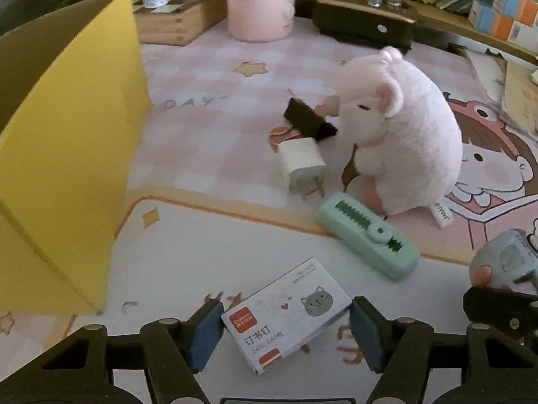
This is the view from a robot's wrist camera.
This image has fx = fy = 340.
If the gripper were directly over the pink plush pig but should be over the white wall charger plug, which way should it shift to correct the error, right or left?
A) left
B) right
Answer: A
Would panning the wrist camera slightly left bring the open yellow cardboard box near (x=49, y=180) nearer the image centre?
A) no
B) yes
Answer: B
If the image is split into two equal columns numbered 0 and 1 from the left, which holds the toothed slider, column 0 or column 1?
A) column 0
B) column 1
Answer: B
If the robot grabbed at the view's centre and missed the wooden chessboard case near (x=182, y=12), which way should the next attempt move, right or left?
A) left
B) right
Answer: A
